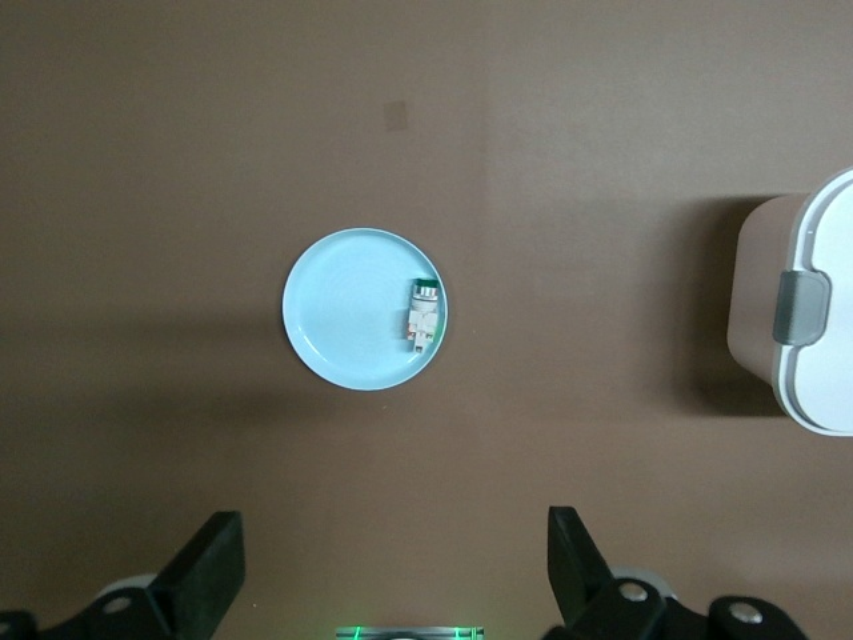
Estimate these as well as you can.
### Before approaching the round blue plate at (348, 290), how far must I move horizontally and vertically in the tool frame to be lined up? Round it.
You'd move 8 cm to the left and 7 cm up.

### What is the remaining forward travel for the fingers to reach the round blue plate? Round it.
Roughly 43 cm ahead of the tips.

